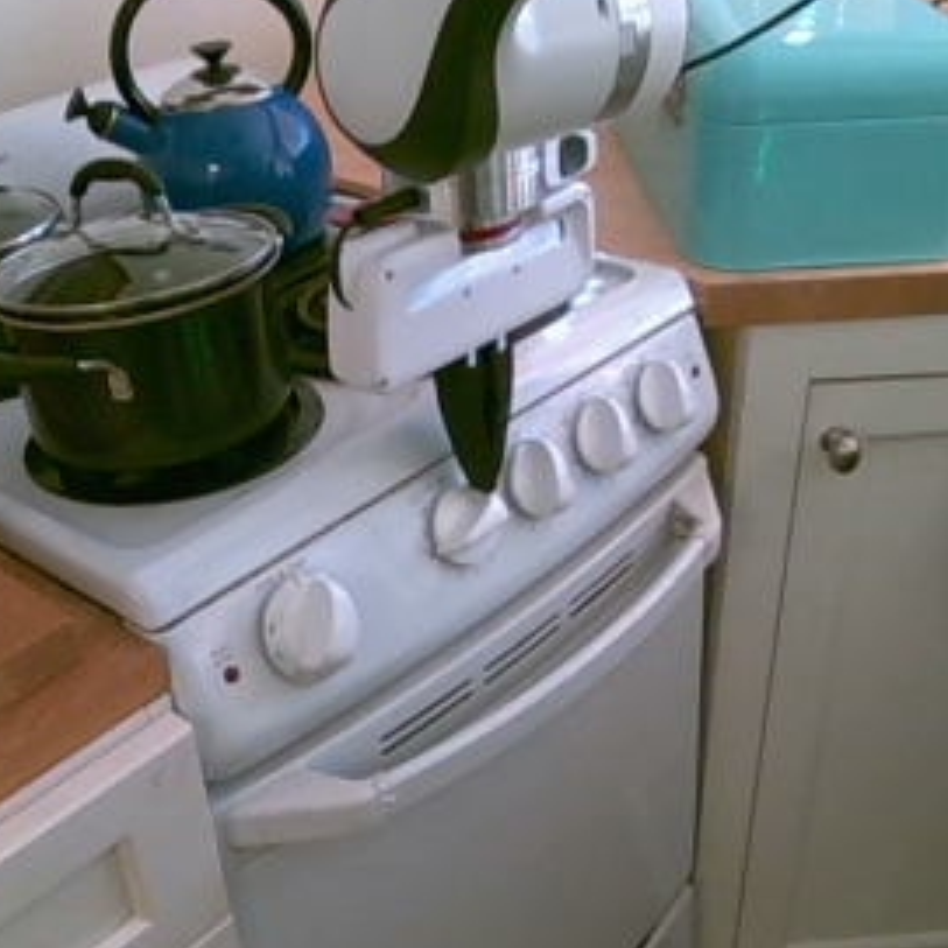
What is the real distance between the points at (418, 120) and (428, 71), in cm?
2.2
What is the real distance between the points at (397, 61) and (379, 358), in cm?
18.5
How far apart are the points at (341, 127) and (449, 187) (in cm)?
12.0
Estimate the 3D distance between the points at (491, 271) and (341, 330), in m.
0.101
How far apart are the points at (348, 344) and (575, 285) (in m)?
0.177
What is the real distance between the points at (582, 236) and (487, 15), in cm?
29.0
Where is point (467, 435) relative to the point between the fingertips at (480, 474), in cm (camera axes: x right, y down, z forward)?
-1.0, -2.1, -2.5
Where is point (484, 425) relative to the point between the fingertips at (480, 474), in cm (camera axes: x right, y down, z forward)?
0.0, -2.7, -3.1
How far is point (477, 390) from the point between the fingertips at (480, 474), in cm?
6.5
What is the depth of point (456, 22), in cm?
54.4
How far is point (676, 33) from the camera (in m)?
0.628
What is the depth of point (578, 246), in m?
0.822
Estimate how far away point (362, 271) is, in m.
0.707
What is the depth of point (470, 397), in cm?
79.9
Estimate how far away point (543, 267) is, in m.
0.803
